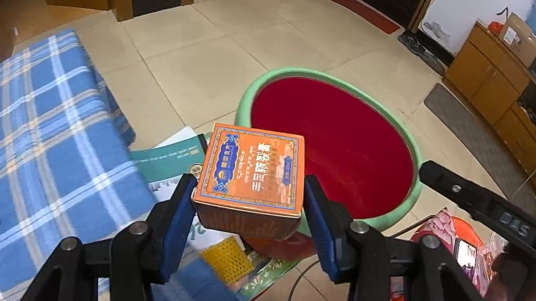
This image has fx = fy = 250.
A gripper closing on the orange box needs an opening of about 4.5 cm.
